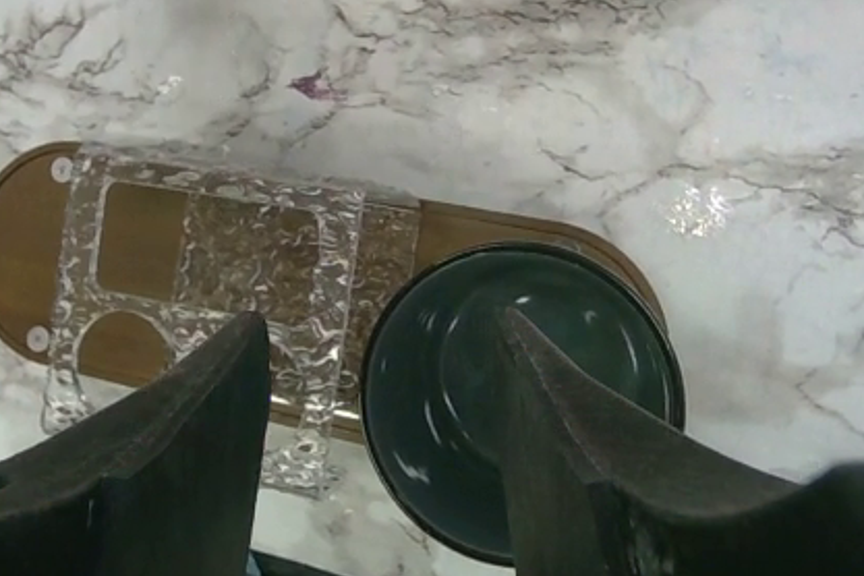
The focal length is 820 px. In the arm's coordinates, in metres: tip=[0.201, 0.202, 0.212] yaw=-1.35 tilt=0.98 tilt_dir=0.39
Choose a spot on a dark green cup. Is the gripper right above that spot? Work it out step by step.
Dark green cup: pixel (434, 380)
Going straight down, the gripper lands at: (514, 312)
Gap right in the picture ≈ -0.021 m
Gap up in the picture ≈ -0.022 m
Picture right, in the arm's axes = (cos(yaw), sin(yaw)) = (cos(-1.35), sin(-1.35)) = (0.219, -0.976)
Picture up, in the arm's axes = (-sin(yaw), cos(yaw)) = (0.976, 0.219)
Move = gap right · picture right + gap up · picture up = -0.021 · (0.219, -0.976) + (-0.022) · (0.976, 0.219) = (-0.026, 0.016) m
New position = tip + move = (0.201, 0.202) + (-0.026, 0.016) = (0.175, 0.218) m
Length of the move = √((-0.026)² + 0.016²) = 0.031 m
Lined up (within 0.02 m)? 0.031 ≥ 0.02, so no
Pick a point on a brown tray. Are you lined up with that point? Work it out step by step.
Brown tray: pixel (19, 214)
Going straight down, the gripper lands at: (514, 312)
Gap right in the picture ≈ -0.218 m
Gap up in the picture ≈ 0.046 m
Picture right, in the arm's axes = (cos(yaw), sin(yaw)) = (cos(-1.35), sin(-1.35)) = (0.219, -0.976)
Picture up, in the arm's axes = (-sin(yaw), cos(yaw)) = (0.976, 0.219)
Move = gap right · picture right + gap up · picture up = -0.218 · (0.219, -0.976) + 0.046 · (0.976, 0.219) = (-0.003, 0.223) m
New position = tip + move = (0.201, 0.202) + (-0.003, 0.223) = (0.198, 0.425) m
Length of the move = √((-0.003)² + 0.223²) = 0.223 m
Lined up (within 0.02 m)? 0.223 ≥ 0.02, so no
